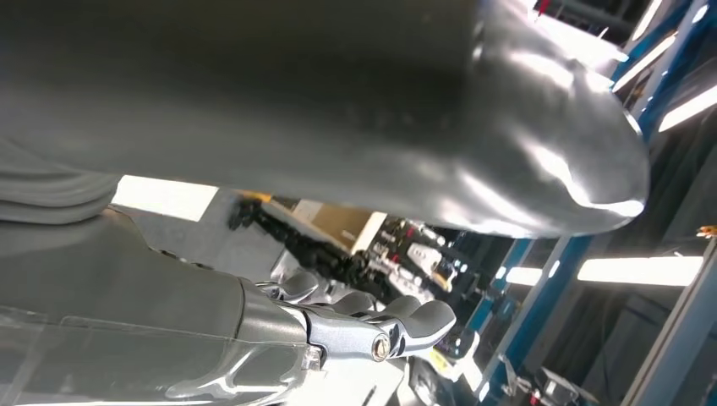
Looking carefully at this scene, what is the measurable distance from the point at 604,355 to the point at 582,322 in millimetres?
419

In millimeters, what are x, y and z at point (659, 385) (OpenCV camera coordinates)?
(1538, 905, 1839)

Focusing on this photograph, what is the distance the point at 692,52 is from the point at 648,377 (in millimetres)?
3155

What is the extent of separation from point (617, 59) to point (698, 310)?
3.944 m

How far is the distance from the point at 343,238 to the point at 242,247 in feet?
2.755

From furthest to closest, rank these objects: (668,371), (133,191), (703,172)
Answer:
(703,172) > (668,371) > (133,191)

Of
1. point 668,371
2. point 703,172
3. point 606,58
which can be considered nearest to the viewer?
point 668,371

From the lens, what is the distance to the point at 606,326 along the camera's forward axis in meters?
2.898

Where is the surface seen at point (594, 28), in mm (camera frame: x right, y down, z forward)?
(3127, -2365, 4746)

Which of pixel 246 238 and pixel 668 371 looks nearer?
pixel 668 371

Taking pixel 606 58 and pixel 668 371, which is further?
pixel 606 58

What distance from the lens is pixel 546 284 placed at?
11.951ft

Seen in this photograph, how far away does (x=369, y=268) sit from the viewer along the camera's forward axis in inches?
90.38

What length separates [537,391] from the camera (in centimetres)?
193.9

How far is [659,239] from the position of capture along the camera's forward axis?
9.213 ft

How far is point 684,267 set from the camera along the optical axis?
2106mm

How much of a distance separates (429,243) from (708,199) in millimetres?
2457

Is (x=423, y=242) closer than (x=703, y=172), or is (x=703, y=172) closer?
(x=703, y=172)

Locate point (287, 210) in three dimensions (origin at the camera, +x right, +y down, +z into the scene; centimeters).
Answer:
(-58.5, 1.9, 303.8)

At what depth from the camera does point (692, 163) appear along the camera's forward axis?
283.5cm

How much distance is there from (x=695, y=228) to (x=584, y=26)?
349.2cm

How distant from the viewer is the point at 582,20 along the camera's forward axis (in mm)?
4824

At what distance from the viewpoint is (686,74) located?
329.9 cm
